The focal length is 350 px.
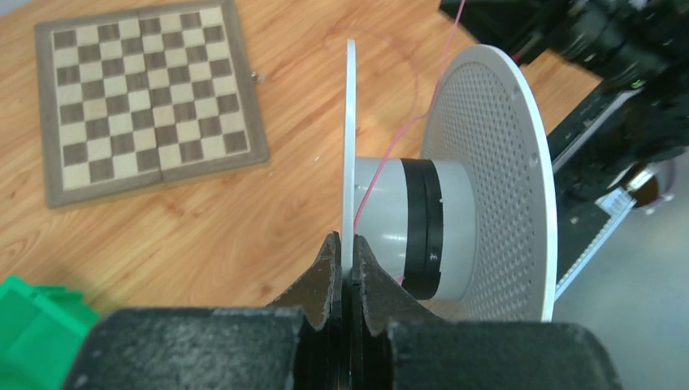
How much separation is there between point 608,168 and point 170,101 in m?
0.655

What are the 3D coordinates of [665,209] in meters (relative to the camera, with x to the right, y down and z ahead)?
(0.492, 0.017, 0.542)

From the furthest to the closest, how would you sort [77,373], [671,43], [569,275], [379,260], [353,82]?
1. [569,275]
2. [671,43]
3. [379,260]
4. [353,82]
5. [77,373]

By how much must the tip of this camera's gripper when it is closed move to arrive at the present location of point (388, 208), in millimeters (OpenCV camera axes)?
(19, -13, 15)

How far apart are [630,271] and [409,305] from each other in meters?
0.595

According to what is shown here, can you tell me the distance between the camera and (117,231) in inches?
18.26

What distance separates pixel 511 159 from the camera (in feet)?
0.427

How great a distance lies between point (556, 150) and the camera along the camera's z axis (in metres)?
0.566

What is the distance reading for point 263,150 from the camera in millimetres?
488

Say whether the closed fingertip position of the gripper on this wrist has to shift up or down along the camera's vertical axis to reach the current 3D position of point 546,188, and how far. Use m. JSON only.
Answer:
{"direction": "up", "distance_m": 0.021}

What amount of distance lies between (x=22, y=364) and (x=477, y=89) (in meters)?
0.567

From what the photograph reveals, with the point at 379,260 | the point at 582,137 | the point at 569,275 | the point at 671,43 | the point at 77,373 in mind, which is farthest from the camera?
the point at 582,137

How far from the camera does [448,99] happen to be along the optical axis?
19.9 centimetres

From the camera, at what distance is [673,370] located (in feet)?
1.571

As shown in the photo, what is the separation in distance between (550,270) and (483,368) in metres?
0.089

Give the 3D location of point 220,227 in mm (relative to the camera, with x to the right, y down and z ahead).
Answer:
(-178, 39, 478)

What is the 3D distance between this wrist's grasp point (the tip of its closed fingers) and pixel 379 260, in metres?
0.023

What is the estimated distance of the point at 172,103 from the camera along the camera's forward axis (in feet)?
1.616

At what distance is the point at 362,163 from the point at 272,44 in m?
0.466

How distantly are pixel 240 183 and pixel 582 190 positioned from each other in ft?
1.656

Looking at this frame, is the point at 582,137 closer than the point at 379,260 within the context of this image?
No

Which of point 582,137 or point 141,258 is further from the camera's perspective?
point 582,137

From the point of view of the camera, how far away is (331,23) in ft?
1.917

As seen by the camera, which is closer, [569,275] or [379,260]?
[379,260]

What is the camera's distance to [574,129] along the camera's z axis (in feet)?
1.909

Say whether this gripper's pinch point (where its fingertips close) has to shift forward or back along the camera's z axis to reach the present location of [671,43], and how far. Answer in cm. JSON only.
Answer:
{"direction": "forward", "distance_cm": 14.5}

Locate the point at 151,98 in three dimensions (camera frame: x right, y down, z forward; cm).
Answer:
(-28.1, -14.1, 49.2)
